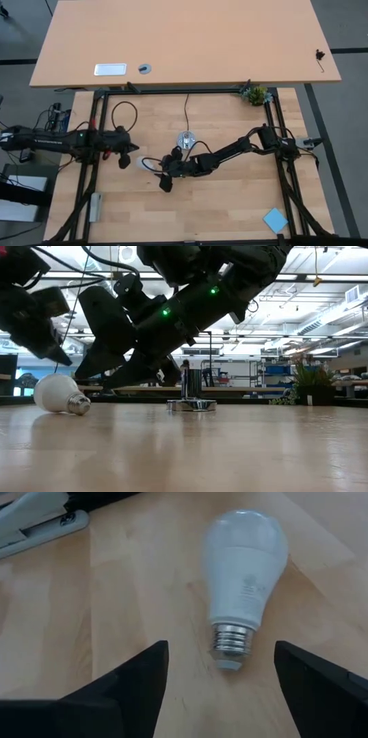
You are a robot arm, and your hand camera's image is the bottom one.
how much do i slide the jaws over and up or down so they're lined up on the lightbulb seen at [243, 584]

0.6 in right and 0.7 in up.

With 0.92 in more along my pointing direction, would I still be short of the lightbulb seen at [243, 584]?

Yes.

